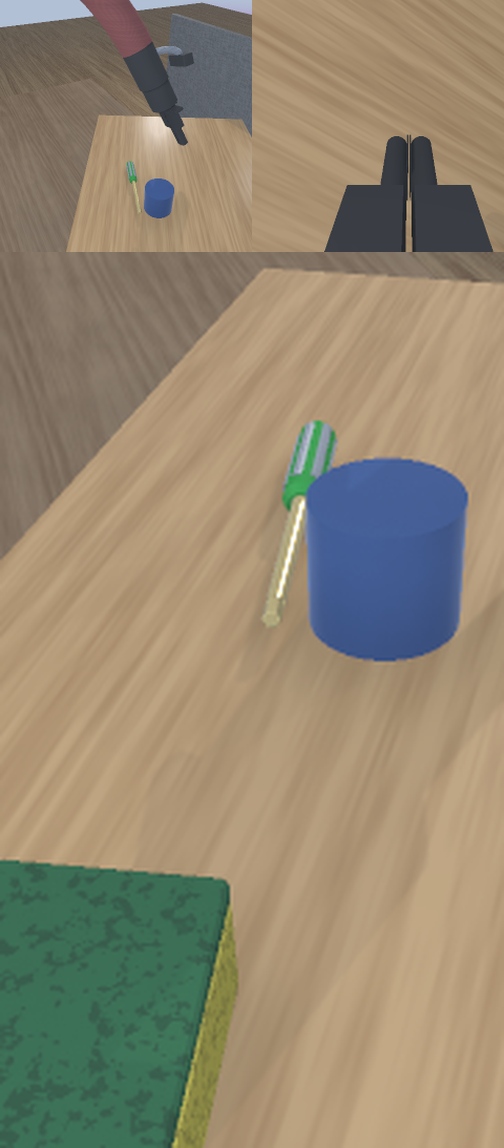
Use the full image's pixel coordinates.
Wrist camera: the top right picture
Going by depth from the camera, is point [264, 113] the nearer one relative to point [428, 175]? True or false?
false
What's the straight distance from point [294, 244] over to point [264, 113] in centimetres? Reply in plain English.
Roughly 8.1 centimetres.
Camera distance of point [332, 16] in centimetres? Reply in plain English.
Roughly 20.9 centimetres.
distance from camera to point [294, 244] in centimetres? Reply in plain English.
Around 20.7 centimetres.
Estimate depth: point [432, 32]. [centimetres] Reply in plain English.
I'd estimate 22.5 centimetres.
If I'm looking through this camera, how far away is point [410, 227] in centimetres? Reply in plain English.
I'd estimate 22.3 centimetres.
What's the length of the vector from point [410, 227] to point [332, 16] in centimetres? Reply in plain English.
~15.3 centimetres
